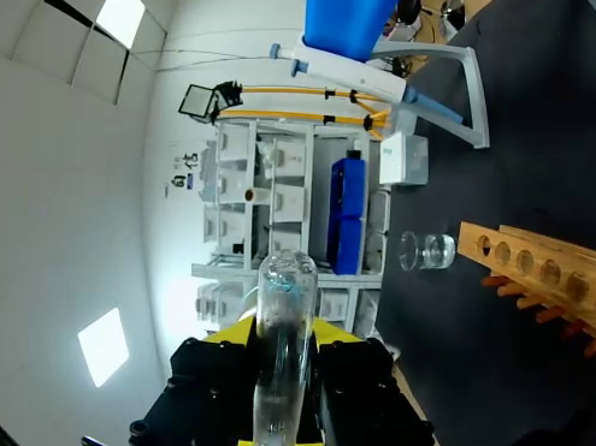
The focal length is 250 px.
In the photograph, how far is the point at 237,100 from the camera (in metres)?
1.914

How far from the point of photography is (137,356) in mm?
2121

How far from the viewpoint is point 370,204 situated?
6.898 ft

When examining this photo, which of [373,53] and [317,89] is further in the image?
[317,89]

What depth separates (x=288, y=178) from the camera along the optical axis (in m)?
1.857

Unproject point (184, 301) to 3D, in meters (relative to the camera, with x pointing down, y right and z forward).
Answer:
(0.845, -1.214, 2.460)

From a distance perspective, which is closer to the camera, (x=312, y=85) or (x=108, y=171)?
(x=108, y=171)

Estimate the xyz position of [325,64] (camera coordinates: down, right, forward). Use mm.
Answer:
(-160, 30, 220)

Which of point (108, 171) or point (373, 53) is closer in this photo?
point (373, 53)

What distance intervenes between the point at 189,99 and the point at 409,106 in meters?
1.667

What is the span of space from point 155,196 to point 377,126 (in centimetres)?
217.5

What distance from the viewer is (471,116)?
307mm

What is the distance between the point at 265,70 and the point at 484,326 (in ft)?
8.526

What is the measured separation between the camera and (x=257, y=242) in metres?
2.268

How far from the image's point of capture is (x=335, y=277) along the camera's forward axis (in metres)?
1.895

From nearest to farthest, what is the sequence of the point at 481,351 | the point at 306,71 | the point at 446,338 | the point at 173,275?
the point at 306,71 → the point at 481,351 → the point at 446,338 → the point at 173,275

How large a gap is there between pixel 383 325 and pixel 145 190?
2.569 meters

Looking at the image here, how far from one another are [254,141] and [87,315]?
197.7 centimetres

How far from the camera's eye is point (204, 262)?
2408 millimetres

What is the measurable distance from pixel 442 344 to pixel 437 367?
0.046 metres

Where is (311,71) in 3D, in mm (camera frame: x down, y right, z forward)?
(-155, 15, 228)

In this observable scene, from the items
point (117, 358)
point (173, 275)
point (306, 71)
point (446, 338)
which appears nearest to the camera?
point (306, 71)

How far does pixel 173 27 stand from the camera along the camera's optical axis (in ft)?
6.898
